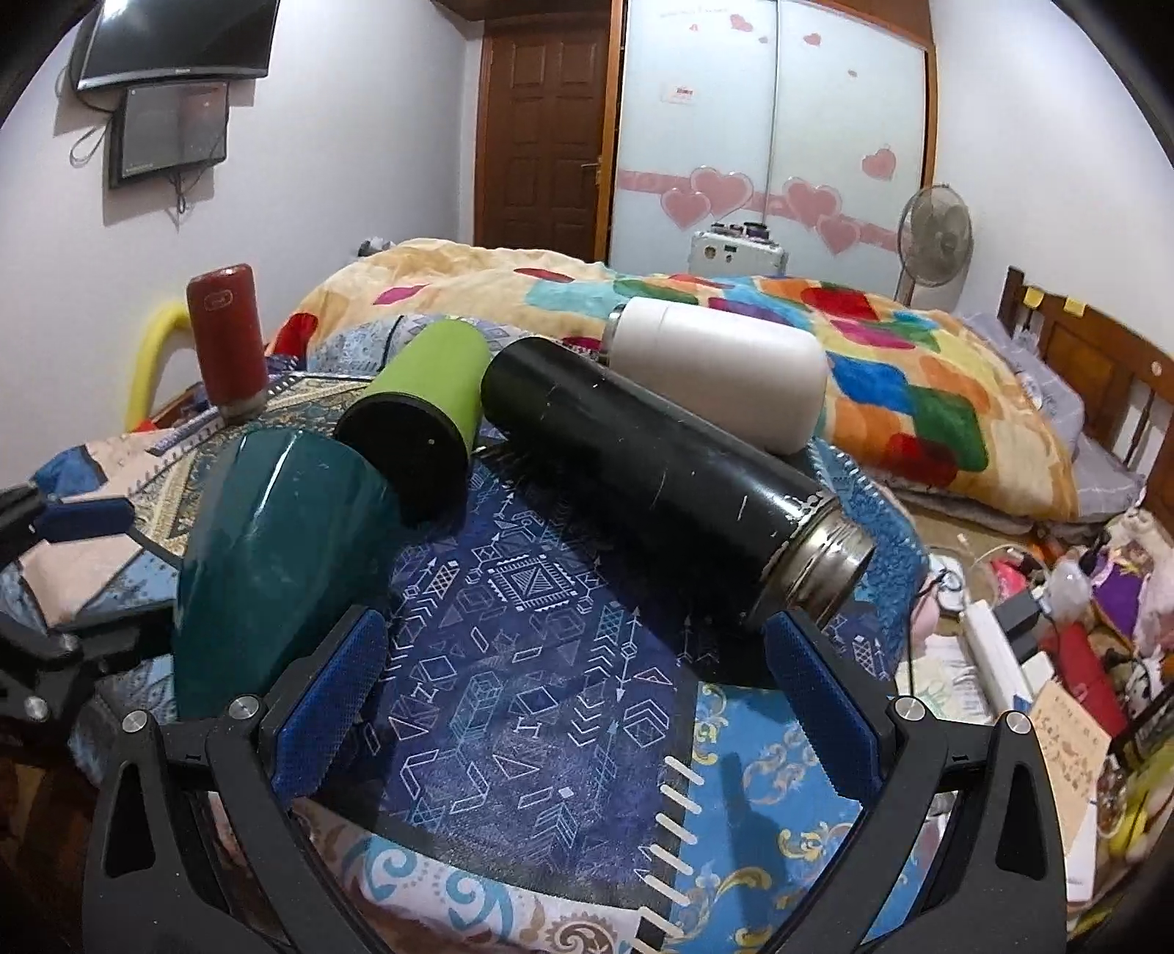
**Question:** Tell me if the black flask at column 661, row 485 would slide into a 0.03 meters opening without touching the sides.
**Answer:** No

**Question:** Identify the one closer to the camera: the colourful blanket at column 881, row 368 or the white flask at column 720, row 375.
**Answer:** The white flask

